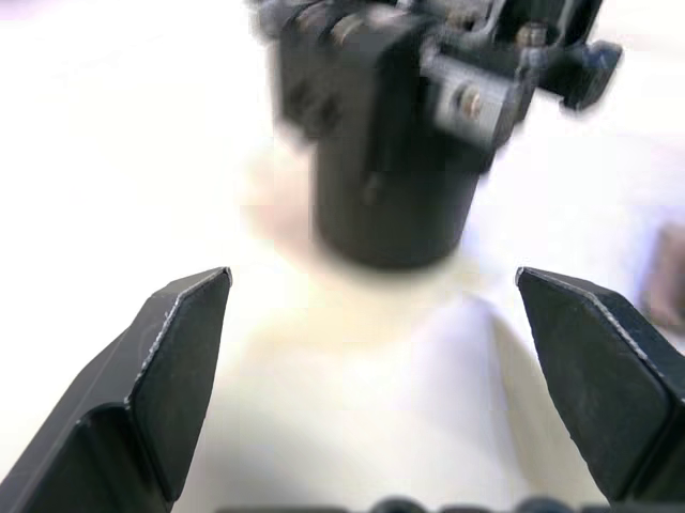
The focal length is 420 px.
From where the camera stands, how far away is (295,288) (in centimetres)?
11.9

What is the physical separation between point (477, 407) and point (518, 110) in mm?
65

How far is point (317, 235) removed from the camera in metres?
0.133

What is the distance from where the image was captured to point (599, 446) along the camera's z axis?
6.9cm

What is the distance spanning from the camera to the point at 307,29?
7.7 cm

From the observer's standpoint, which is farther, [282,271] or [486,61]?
[282,271]

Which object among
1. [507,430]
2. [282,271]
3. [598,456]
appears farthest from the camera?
[282,271]

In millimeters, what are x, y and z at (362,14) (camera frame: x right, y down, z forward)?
(4, -44, 77)

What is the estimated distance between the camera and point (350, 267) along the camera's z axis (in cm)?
12.4

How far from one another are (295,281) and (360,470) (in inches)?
2.13

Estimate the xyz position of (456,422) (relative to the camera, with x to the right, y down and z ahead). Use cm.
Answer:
(2.6, 3.8, 9.3)

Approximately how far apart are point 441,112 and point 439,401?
6.3 cm

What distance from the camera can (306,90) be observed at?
8.4cm

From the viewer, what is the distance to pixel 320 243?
131mm

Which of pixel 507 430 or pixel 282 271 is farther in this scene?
pixel 282 271

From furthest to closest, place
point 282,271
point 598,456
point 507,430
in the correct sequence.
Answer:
point 282,271, point 507,430, point 598,456

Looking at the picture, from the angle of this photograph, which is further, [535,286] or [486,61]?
[535,286]

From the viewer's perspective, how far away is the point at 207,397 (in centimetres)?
8.1

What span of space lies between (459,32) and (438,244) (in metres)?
0.060

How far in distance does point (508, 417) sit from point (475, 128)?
0.064m

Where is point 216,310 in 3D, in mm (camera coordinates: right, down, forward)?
(-26, 12, 87)

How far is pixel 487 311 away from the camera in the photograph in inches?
4.51
